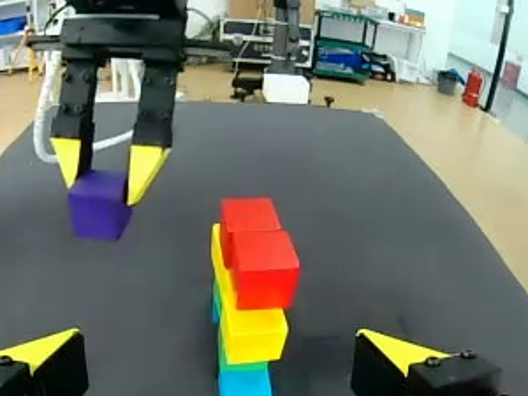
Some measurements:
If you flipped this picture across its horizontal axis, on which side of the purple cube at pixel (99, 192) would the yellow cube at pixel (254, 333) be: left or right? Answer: Right.
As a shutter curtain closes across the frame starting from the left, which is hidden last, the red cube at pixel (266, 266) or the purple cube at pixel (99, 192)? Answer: The red cube.
